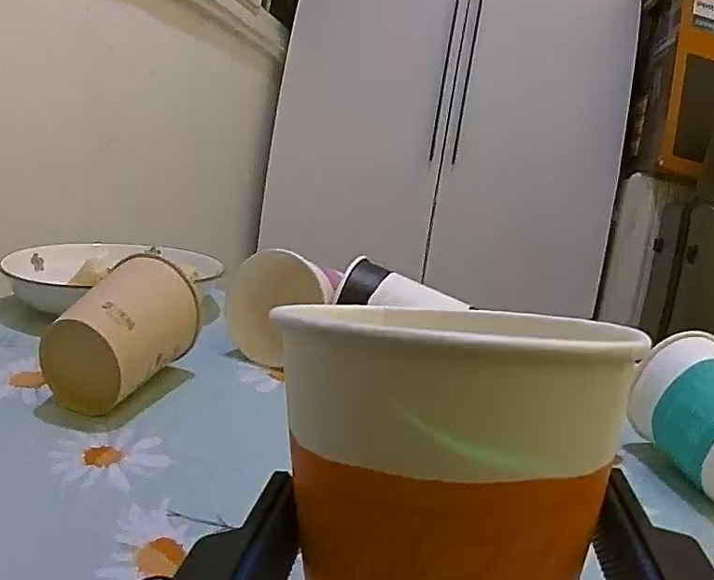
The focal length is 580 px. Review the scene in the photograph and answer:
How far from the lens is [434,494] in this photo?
8.0 centimetres

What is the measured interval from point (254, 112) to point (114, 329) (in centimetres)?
143.2

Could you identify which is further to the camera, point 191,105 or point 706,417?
point 191,105

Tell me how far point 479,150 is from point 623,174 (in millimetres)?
424

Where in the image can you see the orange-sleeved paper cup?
(450,525)

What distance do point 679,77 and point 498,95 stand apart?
0.513 meters

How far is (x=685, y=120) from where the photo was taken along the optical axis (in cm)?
117.1

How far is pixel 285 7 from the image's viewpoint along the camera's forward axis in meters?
1.591

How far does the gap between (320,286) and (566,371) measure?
0.280m

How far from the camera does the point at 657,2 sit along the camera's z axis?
50.76 inches

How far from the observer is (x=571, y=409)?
7.9 cm

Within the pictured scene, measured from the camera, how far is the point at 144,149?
42.51 inches

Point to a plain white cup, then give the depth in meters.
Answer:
[288,318], 0.094 meters

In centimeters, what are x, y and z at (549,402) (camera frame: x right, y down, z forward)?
(2.8, 1.6, 7.8)

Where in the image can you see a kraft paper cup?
[123,343]

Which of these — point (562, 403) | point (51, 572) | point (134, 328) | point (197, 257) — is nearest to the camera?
point (562, 403)

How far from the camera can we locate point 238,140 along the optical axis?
1.515m

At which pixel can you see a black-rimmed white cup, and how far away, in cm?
(399, 287), 36.6 cm

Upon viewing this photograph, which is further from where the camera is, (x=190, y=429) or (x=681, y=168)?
(x=681, y=168)

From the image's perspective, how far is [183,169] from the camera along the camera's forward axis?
125.6 centimetres

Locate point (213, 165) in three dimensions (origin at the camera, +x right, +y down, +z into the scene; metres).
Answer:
(-0.370, -0.316, 1.408)
